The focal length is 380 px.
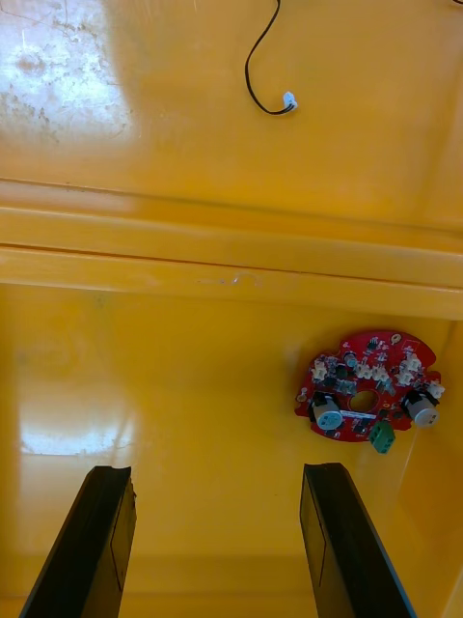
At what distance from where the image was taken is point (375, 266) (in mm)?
161

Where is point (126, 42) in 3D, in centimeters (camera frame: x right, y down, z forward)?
(-4.6, -12.5, 18.2)

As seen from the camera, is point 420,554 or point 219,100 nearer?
point 219,100

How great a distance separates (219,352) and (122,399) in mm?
70

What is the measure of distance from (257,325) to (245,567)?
21.1 centimetres

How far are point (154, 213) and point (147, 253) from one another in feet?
0.092

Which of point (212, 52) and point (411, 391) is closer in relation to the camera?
point (212, 52)

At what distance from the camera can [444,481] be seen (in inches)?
9.77

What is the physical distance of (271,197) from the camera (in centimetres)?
21.1

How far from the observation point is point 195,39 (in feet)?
0.602

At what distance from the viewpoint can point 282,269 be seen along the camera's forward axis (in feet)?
0.520

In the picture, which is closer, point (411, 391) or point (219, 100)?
point (219, 100)

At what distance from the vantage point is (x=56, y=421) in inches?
9.69

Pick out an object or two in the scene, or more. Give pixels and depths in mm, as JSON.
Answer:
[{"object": "circuit board", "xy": [368, 391], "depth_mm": 252}]

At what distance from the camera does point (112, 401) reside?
0.244m

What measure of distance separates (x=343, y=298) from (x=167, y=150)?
118mm

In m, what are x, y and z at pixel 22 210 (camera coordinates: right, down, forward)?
(-0.075, -0.034, 0.142)

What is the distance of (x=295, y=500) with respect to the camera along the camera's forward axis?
0.284m
